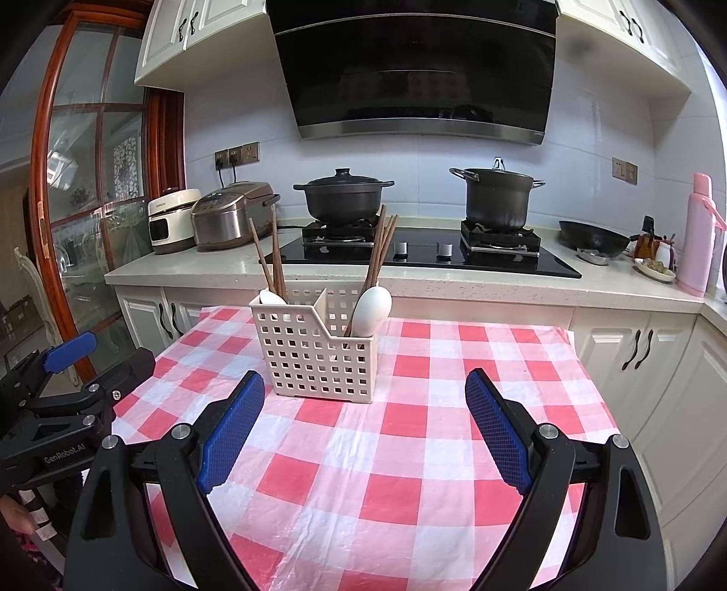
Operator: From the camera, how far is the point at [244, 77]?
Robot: 90.3 cm
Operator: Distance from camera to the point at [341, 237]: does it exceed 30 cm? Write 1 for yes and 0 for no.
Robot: 1
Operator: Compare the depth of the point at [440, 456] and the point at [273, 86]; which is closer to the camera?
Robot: the point at [440, 456]
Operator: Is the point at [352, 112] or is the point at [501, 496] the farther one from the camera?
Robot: the point at [352, 112]
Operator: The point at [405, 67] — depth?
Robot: 65.6 cm
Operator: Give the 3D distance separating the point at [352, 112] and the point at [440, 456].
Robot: 100.3 cm
